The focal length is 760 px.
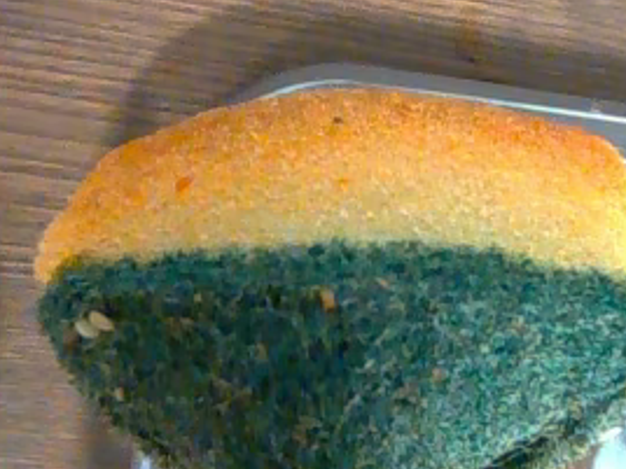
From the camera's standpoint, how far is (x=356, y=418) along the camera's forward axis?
0.219 ft

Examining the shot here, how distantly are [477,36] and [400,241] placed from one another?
16.3 cm

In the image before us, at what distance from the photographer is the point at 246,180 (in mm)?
67

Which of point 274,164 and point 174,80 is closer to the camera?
point 274,164

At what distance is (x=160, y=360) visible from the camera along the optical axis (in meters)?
0.068

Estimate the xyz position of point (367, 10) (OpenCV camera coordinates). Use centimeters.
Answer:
(1.5, -6.1, 20.7)

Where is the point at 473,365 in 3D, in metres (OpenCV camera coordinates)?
(0.014, 0.012, 0.066)

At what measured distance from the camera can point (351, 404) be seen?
0.066 meters

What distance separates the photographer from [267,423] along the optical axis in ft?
0.223

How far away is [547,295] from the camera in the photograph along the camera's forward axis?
2.54 inches

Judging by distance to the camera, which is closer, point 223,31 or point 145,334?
point 145,334

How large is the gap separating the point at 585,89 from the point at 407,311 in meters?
0.175

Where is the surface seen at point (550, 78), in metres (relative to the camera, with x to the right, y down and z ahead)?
(0.068, -0.045, 0.215)

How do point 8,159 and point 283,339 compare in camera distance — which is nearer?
point 283,339

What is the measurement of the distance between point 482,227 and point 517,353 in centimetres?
1.2

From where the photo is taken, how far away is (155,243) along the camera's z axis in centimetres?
6.6

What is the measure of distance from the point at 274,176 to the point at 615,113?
0.589ft

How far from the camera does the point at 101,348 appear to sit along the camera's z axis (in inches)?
2.74

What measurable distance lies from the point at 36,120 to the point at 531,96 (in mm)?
135

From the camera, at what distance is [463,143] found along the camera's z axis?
6.8 centimetres
